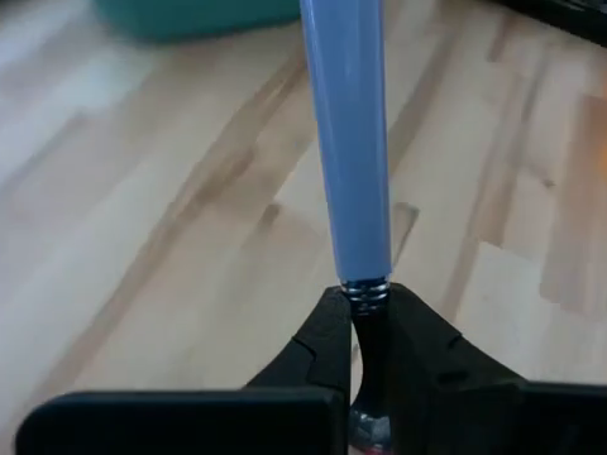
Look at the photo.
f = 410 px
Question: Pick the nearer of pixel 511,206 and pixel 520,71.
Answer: Pixel 511,206, I think.

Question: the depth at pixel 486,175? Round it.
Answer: Maybe 11 inches.

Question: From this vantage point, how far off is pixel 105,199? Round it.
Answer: I'd estimate 10 inches.

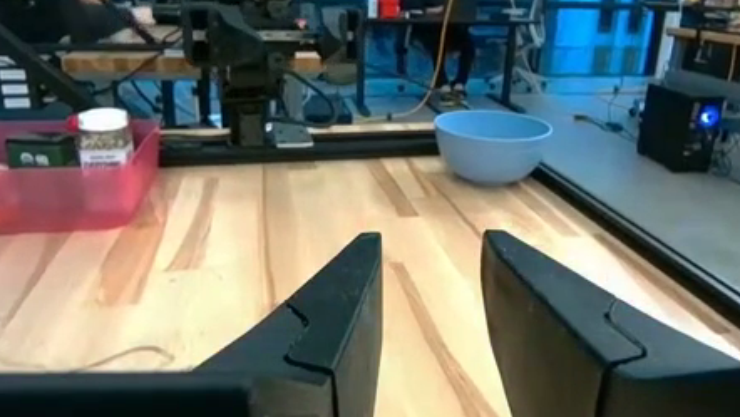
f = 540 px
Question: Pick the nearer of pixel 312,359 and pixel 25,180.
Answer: Pixel 312,359, I think.

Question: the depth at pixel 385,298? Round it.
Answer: Maybe 18 inches.

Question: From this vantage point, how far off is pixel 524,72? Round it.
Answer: I'd estimate 195 inches.

